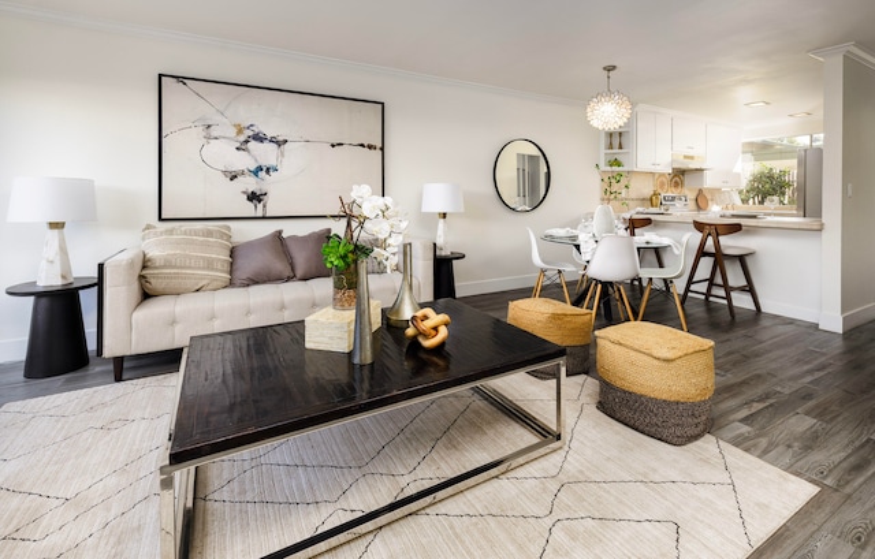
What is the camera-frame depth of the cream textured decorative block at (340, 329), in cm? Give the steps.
Edge pixels: (304, 334), (381, 322)
True size across the line of sight ≈ 32.8 cm
Size in the image = √((381 − 304)² + (334 − 322)²) = 78 px
Focal length ≈ 440 px
Depth = focal length × true size / size in the image = 440 × 32.8 / 78 = 185.0 cm
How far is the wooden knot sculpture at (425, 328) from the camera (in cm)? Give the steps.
Edge pixels: (410, 319), (448, 337)
True size across the line of sight ≈ 17.3 cm
Size in the image = √((448 − 410)² + (337 − 319)²) = 42 px
Depth = focal length × true size / size in the image = 440 × 17.3 / 42 = 181.2 cm
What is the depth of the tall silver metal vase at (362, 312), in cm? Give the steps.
Edge pixels: (362, 259), (362, 366)
True size across the line of sight ≈ 40.3 cm
Size in the image = 366 − 259 = 107 px
Depth = focal length × true size / size in the image = 440 × 40.3 / 107 = 165.7 cm
